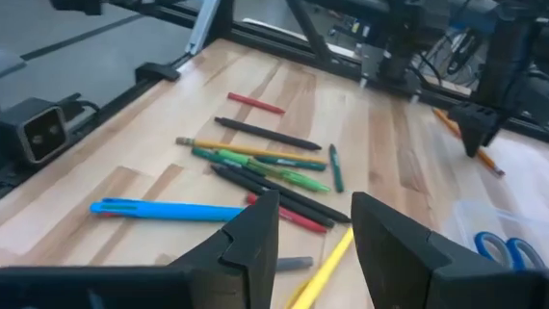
1. i need the depth for pixel (408, 39)
(Unit: millimeters) Number only.
547
2. distance from camera to pixel (362, 59), in millimeters? Number only.
653
3. Depth of pixel (152, 305) from the viewer, in millimeters? Number only.
37
4. Estimate the true distance between pixel (391, 146) and pixel (116, 53). (Unit: millimeters) Number only.
2383
5. hey which is further back, pixel (294, 244) or pixel (116, 53)
pixel (116, 53)
